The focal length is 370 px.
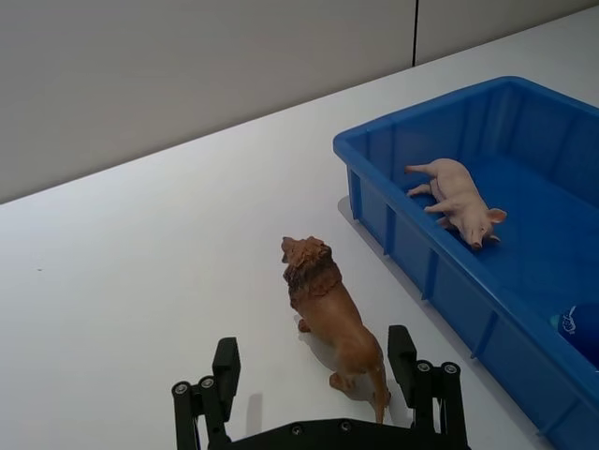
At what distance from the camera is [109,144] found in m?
0.41

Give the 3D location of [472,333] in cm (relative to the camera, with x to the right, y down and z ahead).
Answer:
(9.5, 6.3, 20.3)

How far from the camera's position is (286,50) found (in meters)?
0.44

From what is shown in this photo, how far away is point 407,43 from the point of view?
0.51 m

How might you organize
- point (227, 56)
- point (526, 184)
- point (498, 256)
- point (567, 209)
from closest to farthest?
point (498, 256) < point (567, 209) < point (526, 184) < point (227, 56)

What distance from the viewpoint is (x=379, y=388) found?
0.18 meters

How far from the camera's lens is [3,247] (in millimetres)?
314

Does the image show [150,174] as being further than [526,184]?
Yes

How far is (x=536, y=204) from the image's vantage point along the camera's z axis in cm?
28.7

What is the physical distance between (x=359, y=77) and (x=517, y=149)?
0.820 ft

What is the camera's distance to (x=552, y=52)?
49.5 cm

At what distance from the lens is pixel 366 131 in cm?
27.0

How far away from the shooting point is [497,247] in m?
0.26

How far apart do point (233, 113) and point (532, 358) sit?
396 millimetres

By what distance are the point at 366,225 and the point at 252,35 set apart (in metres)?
0.27

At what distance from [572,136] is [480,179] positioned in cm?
7.1

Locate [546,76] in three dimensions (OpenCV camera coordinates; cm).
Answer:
(30.1, -17.5, 44.8)

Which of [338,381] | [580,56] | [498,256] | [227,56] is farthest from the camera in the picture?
[580,56]

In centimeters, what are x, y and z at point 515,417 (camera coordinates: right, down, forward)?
(11.0, 10.2, 18.8)

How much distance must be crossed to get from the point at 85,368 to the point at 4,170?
0.897 ft

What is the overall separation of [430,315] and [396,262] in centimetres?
4.7

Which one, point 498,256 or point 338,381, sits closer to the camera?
point 338,381

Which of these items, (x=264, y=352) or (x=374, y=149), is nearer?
(x=264, y=352)
